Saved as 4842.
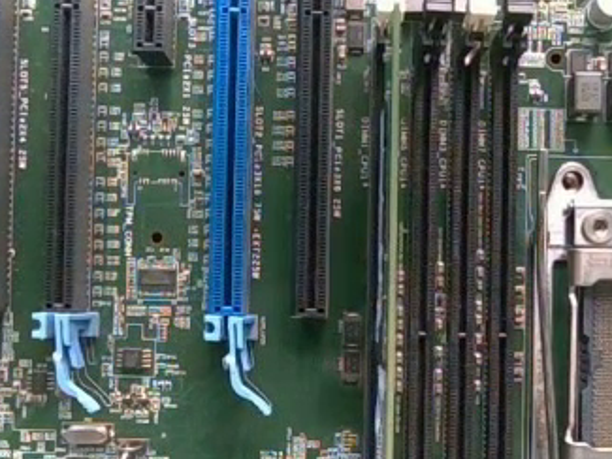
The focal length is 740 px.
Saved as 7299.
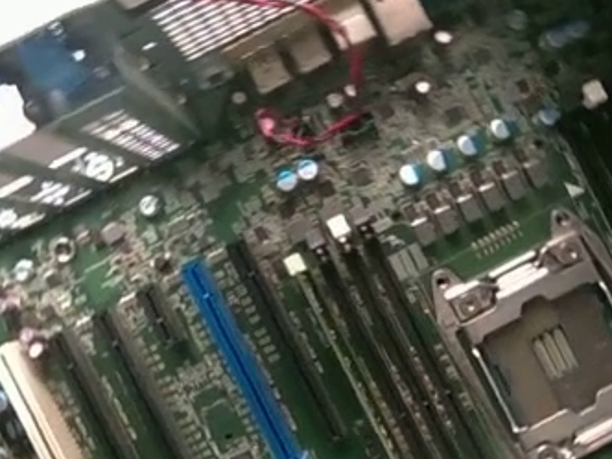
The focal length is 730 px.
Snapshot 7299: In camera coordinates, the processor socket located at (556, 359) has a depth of 297 millimetres.
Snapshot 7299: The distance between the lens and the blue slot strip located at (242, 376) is 294 millimetres.
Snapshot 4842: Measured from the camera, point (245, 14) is 194 millimetres away.
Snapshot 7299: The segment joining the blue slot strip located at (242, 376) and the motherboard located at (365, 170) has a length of 98 millimetres.
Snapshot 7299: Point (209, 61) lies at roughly 276 millimetres from the camera.
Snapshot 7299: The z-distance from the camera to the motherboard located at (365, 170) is 303 millimetres.
